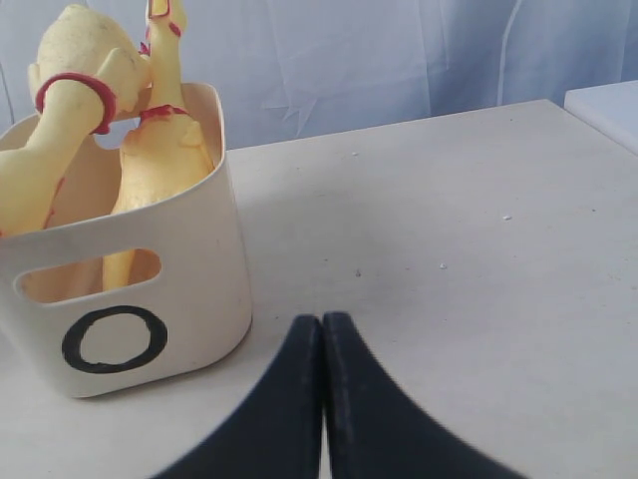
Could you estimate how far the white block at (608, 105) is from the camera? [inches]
Approximately 25.3in
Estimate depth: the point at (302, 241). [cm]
Approximately 48.9cm
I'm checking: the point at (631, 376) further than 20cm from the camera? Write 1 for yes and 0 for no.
1
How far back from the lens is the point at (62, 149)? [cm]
Approximately 31.4cm
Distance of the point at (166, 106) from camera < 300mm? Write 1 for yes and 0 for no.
0
